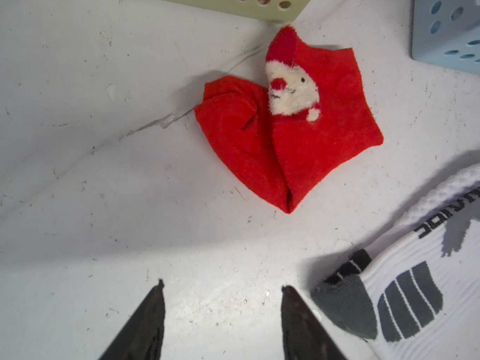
From the wrist camera view, how far is the red sock at (289, 128) from the fingertips? 4.2 in
